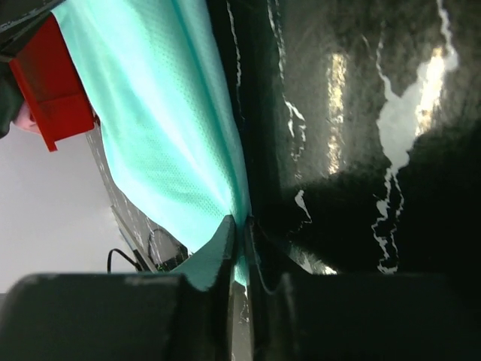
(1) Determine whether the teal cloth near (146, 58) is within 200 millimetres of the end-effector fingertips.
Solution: yes
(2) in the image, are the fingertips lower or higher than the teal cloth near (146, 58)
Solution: lower
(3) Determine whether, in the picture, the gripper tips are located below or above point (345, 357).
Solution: above
